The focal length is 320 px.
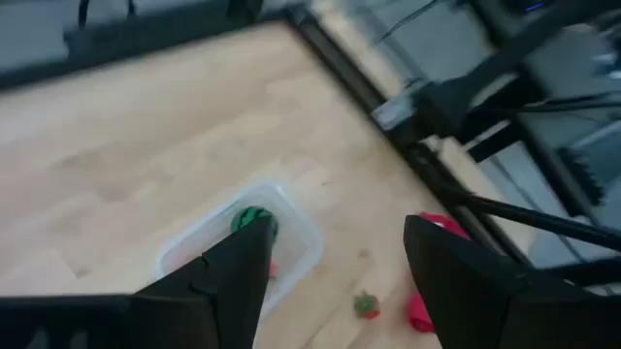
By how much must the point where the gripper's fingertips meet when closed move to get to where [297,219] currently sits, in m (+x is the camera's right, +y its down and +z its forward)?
(-0.030, 0.034, 0.287)

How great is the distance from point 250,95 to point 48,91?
276mm

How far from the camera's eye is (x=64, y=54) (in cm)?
42.0

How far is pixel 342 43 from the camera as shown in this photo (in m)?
0.69

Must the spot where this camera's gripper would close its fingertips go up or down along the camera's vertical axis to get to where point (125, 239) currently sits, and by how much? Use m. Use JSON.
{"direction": "down", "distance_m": 0.056}

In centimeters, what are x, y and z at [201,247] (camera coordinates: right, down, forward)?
(-14.4, 9.1, 40.5)

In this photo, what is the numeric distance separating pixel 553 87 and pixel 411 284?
0.63m

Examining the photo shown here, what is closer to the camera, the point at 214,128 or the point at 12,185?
the point at 12,185

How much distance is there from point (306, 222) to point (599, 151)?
0.86 metres

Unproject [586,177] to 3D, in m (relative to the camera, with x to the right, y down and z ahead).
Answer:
(0.655, 0.001, 0.744)

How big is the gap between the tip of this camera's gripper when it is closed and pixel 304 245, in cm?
30.6

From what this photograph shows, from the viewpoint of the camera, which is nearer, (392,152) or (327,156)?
(327,156)

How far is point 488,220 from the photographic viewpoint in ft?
2.08

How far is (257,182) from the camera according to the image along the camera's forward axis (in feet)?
1.57

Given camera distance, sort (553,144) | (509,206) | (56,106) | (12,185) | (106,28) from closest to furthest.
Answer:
(12,185)
(56,106)
(106,28)
(509,206)
(553,144)

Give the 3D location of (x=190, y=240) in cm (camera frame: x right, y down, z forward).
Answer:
(-15.3, 8.0, 39.2)

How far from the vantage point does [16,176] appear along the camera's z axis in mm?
356

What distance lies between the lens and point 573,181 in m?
0.75

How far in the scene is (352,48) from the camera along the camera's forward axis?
698mm

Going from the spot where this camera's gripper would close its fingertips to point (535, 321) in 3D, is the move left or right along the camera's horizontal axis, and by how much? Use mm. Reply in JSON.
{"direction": "right", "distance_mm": 27}

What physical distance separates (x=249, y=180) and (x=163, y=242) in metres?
0.15

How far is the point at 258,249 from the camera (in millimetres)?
87

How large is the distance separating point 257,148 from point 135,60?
0.750 ft

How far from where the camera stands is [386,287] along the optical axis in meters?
0.49

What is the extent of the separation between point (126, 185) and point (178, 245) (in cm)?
11.3

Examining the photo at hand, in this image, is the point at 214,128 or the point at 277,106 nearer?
the point at 214,128

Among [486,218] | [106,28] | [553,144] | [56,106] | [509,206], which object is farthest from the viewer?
[553,144]
